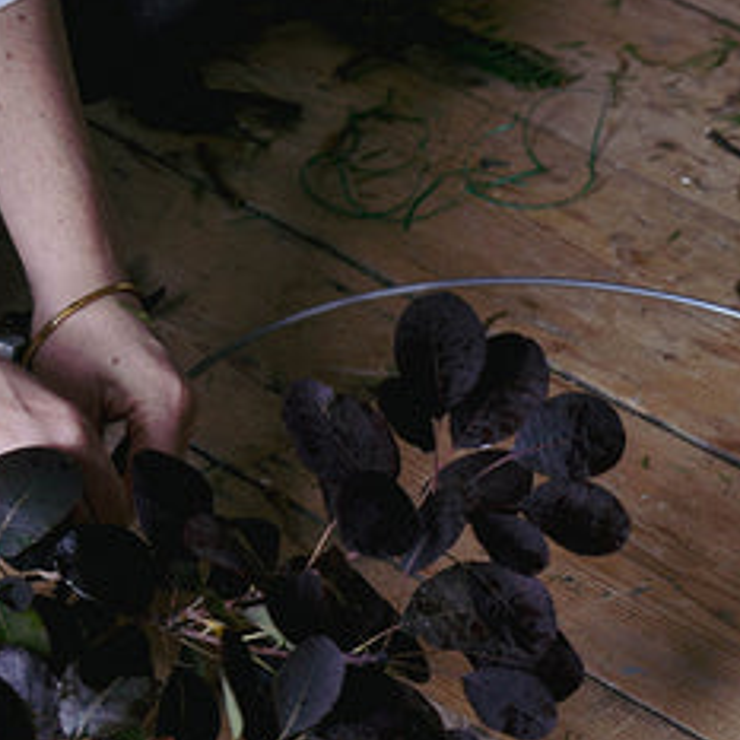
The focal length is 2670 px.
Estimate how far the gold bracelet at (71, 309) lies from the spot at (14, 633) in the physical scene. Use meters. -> about 0.2 m
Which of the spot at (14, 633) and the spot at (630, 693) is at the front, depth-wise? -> the spot at (14, 633)
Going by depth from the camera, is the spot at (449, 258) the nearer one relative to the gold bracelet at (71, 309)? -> no
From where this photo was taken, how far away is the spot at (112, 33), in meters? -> about 1.4 m
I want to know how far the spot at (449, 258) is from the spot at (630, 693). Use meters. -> about 0.3 m
